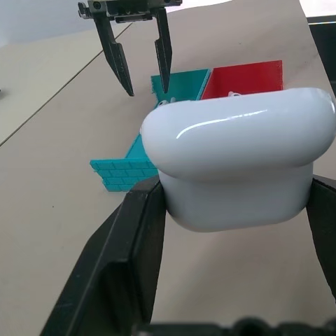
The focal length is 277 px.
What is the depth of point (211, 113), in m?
0.069
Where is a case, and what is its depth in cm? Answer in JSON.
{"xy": [237, 164], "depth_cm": 7.0}
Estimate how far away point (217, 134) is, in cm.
6.7
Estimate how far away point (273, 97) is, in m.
0.070
